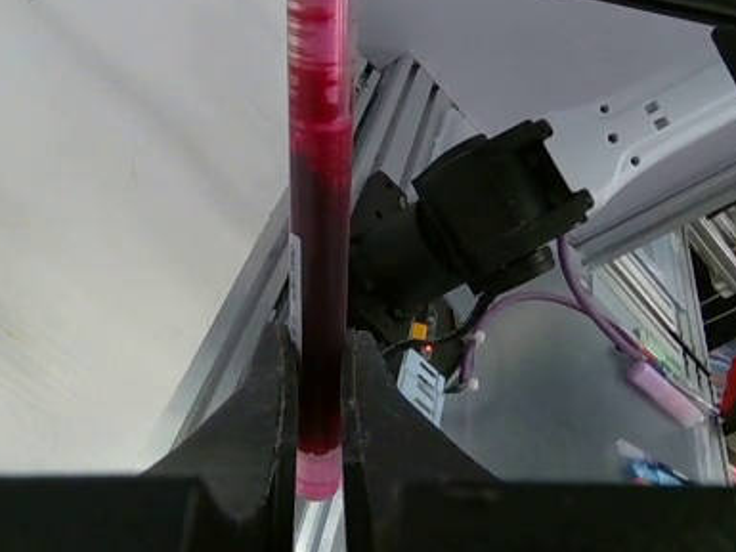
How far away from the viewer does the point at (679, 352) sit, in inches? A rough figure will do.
Seen from the camera, the point at (679, 352) lies at a depth of 36 inches.
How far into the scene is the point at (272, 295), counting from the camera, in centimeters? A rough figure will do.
The camera is separated from the point at (272, 295) by 44 centimeters.
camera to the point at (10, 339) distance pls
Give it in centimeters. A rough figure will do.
Measured from the camera, the point at (10, 339) is 31 centimeters away.
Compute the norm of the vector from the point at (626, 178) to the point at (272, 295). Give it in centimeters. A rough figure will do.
From the point at (626, 178) to the point at (272, 295) it is 21 centimeters.
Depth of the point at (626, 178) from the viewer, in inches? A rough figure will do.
The distance from the camera to the point at (626, 178) is 17 inches.
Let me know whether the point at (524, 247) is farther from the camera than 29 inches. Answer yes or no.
No.
